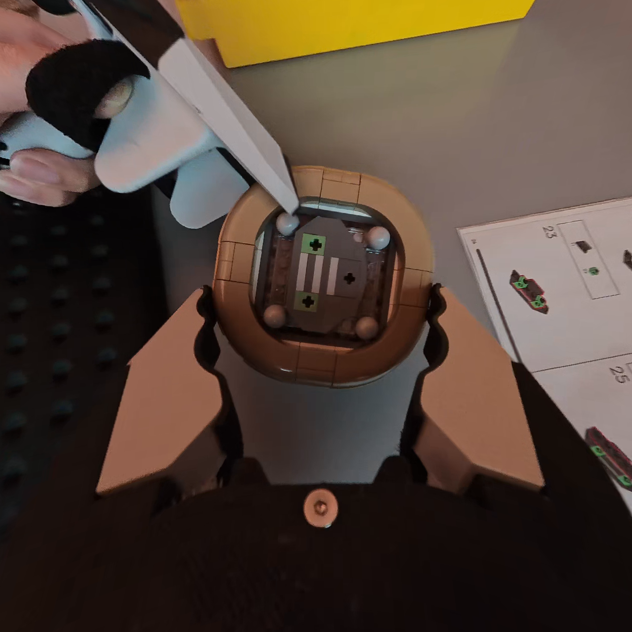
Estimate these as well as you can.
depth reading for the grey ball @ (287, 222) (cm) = 12.9
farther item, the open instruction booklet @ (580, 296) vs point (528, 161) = point (528, 161)
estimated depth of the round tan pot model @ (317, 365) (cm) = 12.0
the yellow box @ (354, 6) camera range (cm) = 21.0
